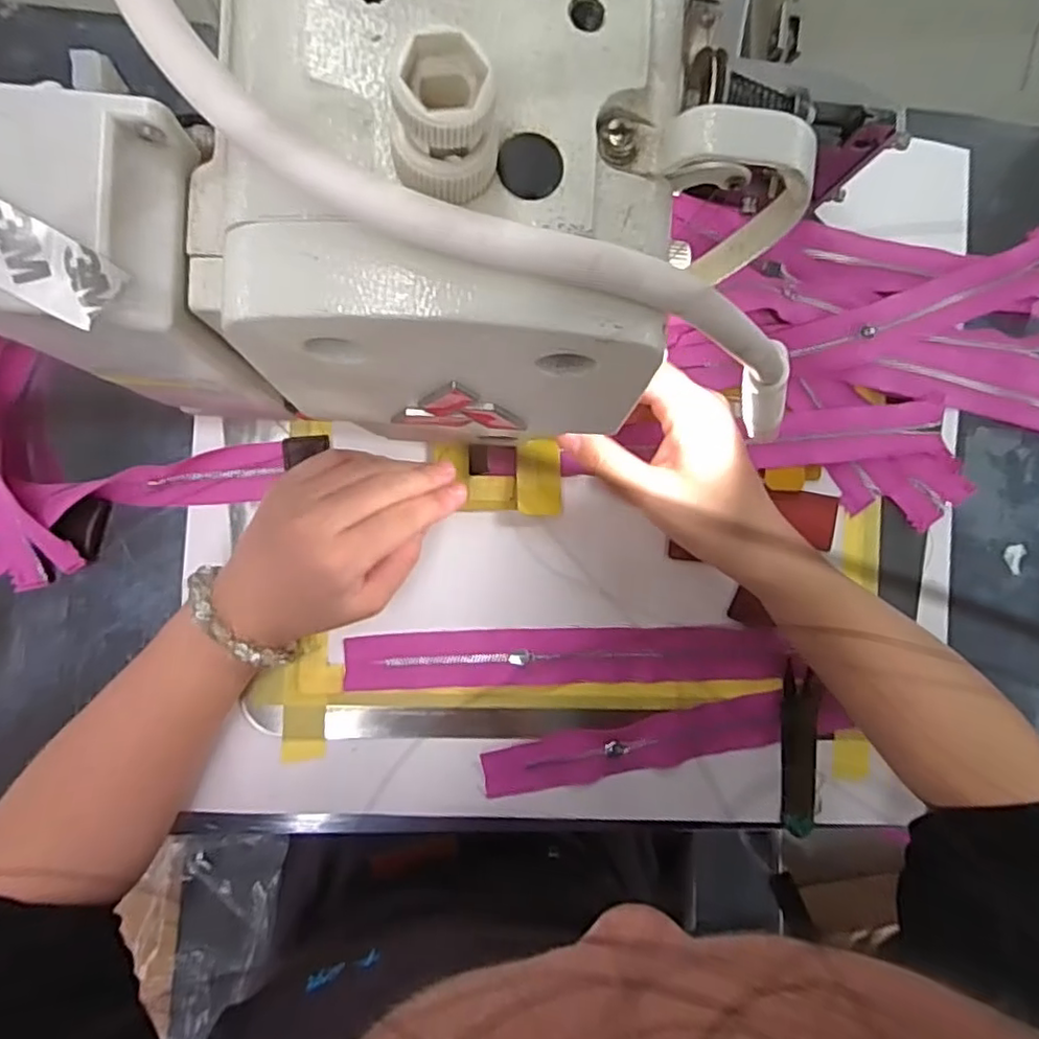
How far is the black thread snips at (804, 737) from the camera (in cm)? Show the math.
Edge pixels: (804, 666), (793, 836)
Actual span ≈ 10.4 cm
Span in pixels = √((804 − 793)² + (836 − 666)²) = 170 px
Focal length ≈ 650 px
Depth = focal length × actual span / span in pixels = 650 × 10.4 / 170 = 39.8 cm
